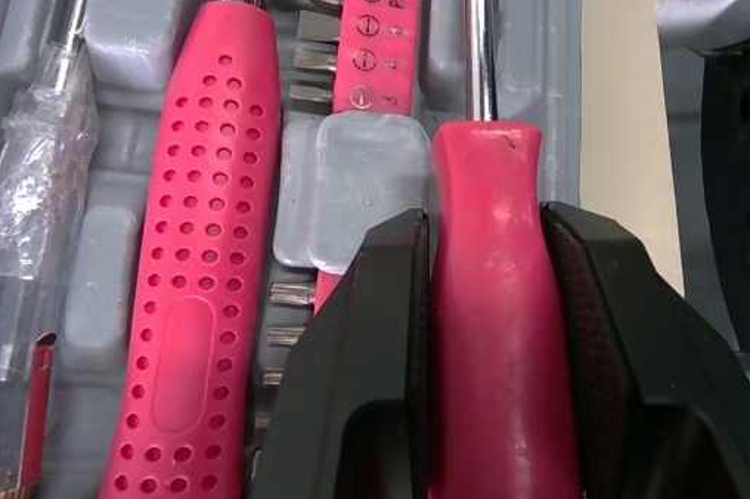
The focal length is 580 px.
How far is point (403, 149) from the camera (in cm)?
11.4
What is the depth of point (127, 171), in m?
0.116
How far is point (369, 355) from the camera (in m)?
0.062
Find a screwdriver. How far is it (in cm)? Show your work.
Position in the image: (173, 471)
Edges: (154, 169), (272, 189)
Size in the image = √((272 - 154)² + (189 - 169)²) = 120 px
Physical size ≈ 2.2 cm
Distance = focal length × physical size / size in the image = 580 × 2.2 / 120 = 10.6 cm
